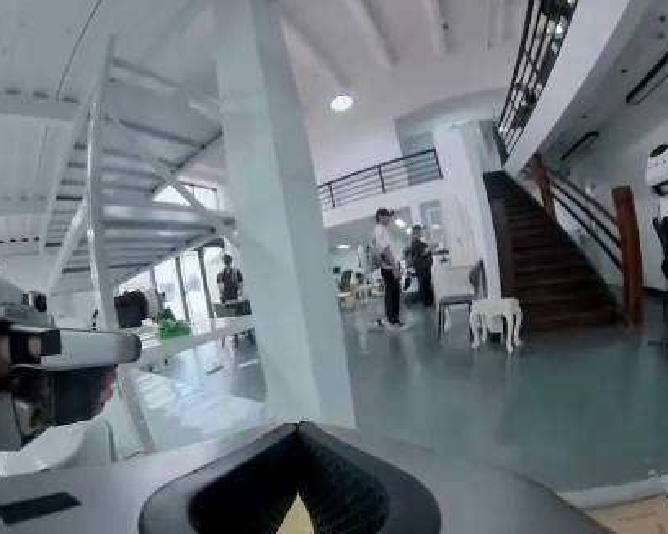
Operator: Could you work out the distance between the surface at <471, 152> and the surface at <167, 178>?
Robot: 257.7 centimeters
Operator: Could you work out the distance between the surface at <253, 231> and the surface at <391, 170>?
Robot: 557.8 centimeters
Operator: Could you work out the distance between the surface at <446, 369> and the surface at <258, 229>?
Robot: 182.1 centimeters
